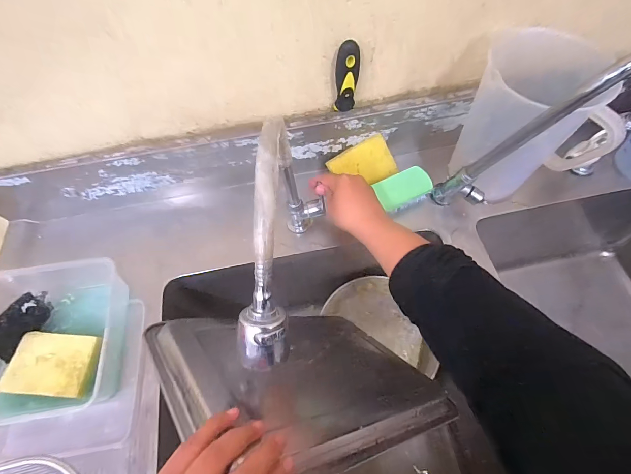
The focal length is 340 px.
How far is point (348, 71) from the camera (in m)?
0.461
